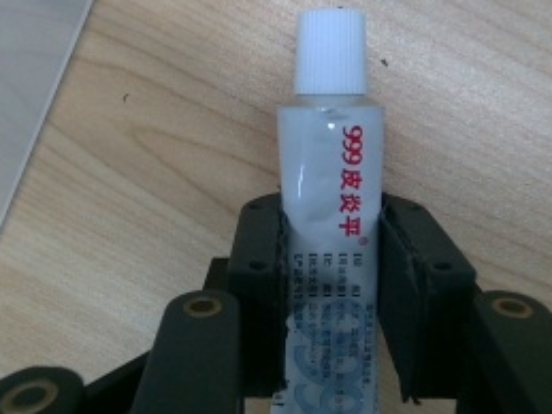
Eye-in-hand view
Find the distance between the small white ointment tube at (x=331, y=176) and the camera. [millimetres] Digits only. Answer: 78
